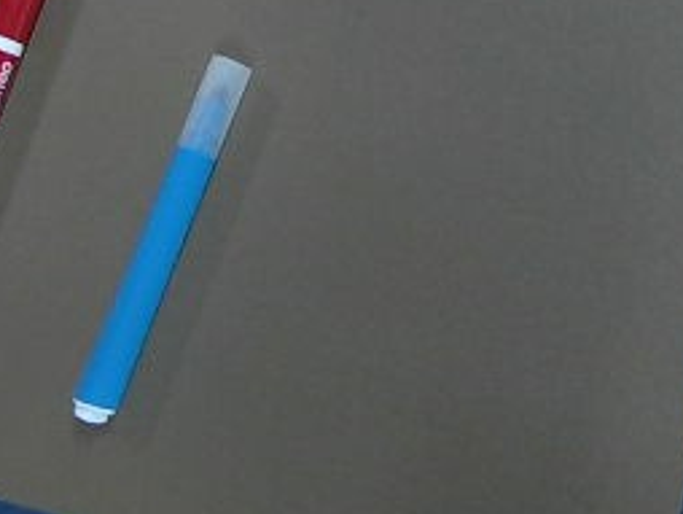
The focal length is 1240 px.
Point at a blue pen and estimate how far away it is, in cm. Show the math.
Location: (122, 340)
Edges: (89, 421), (231, 60)
Apparent size = √((231 - 89)² + (421 - 60)²) = 388 px
Real size ≈ 13.3 cm
Depth = focal length × real size / apparent size = 1240 × 13.3 / 388 = 42.5 cm
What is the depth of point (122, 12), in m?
0.465
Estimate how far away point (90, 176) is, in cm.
45.2
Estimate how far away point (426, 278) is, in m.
0.430
